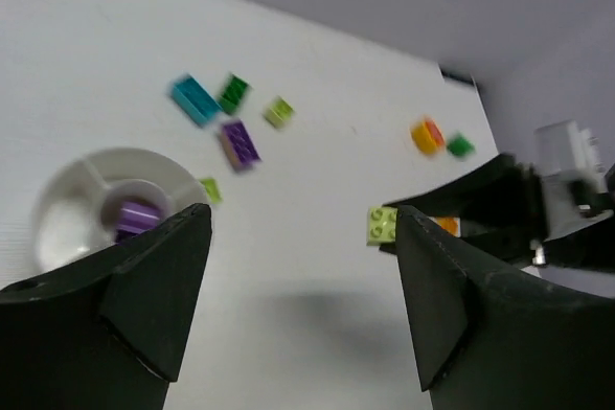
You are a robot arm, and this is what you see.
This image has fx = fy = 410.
Sweeping a ruler's edge top-to-bottom across the picture, which object does it meet first, the green lego at (381, 230) or the purple lego at (242, 152)? Answer: The purple lego.
If the purple lego at (242, 152) drifted to the right in the image, would it gain clearance from the green lego at (381, 230)? Answer: No.
Considering only the purple lego at (242, 152) and the green lego at (381, 230), is the green lego at (381, 230) in the background or the foreground? Answer: The foreground.
If a depth map placed the purple lego at (242, 152) at the distance where the green lego at (381, 230) really is, would the mapped distance for the purple lego at (242, 152) be too high or too low? Answer: Too low.
